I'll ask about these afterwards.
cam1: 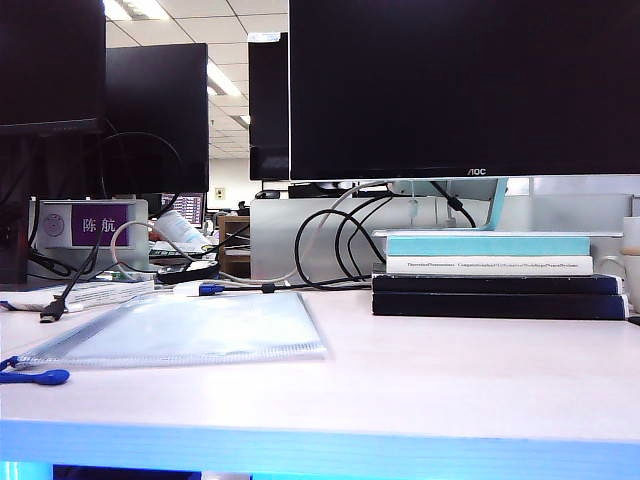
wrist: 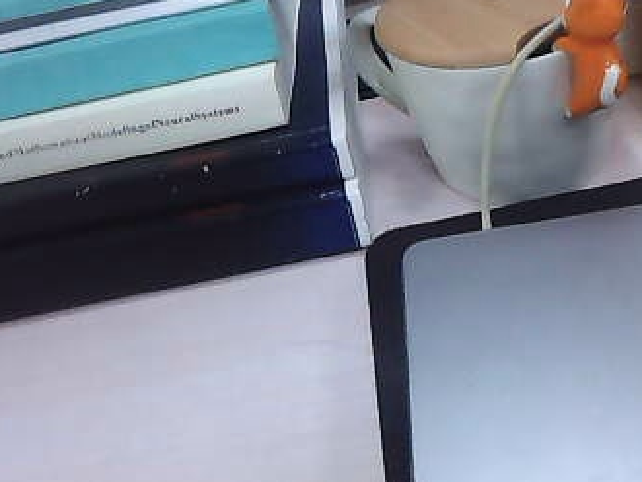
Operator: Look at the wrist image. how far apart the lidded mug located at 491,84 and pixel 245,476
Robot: Roughly 16.4cm
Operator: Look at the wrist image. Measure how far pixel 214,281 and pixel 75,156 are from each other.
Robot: Roughly 7.8cm
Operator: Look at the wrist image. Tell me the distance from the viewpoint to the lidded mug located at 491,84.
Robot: Roughly 32.8cm
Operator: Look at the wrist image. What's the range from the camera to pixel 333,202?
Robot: Roughly 36.7cm
